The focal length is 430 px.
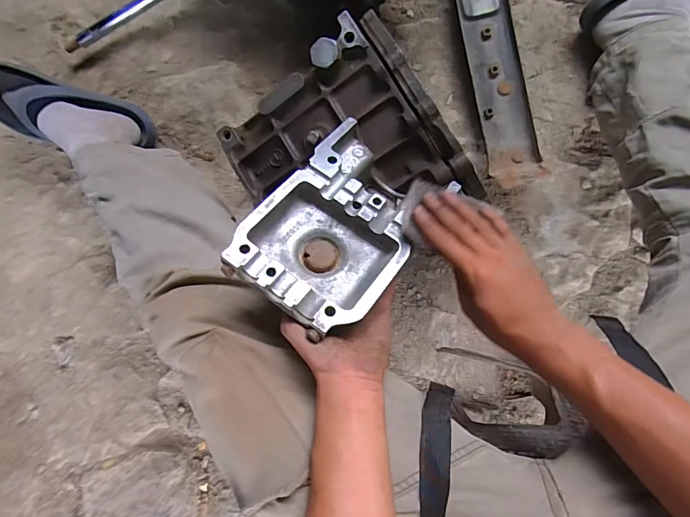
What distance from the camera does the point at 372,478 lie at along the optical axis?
31.7cm

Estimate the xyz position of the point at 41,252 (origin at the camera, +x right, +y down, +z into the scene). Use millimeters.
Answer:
(-512, -10, 728)

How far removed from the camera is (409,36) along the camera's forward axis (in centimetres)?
68.1

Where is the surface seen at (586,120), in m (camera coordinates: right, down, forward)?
(0.378, -0.215, 0.674)

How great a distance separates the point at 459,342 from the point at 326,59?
1.478 ft

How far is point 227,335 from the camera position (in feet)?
1.29

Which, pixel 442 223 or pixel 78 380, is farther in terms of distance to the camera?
pixel 78 380

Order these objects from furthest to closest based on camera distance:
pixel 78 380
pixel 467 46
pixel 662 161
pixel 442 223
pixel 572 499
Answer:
pixel 78 380 > pixel 467 46 > pixel 662 161 > pixel 442 223 > pixel 572 499

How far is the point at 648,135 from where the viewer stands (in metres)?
0.52

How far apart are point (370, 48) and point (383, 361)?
13.83 inches

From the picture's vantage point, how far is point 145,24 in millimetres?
708

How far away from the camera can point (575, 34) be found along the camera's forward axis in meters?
0.67

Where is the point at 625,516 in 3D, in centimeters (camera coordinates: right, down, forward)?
(19.8, 18.2, 30.3)

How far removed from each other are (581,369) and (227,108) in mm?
615

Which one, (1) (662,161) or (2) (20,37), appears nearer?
(1) (662,161)

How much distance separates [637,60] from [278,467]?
2.140 ft

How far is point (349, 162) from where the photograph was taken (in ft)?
1.51

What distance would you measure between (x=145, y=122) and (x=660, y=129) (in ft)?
2.33

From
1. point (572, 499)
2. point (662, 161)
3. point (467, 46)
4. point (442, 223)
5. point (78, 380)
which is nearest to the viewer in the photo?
point (572, 499)

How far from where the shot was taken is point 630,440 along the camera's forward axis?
0.949 feet

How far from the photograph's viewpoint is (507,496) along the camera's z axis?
324mm

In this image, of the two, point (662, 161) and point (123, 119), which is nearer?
point (662, 161)

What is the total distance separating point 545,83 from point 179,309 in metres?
0.62
